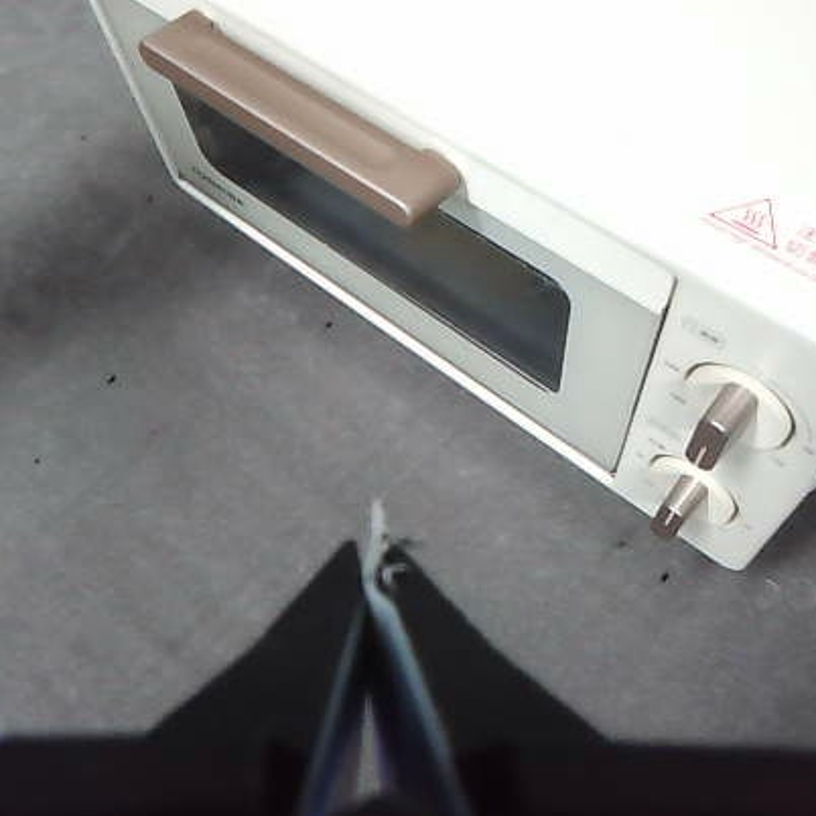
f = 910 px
- How much is the width of the beige handle located at column 400, row 181, in cm?
- around 2.5 cm
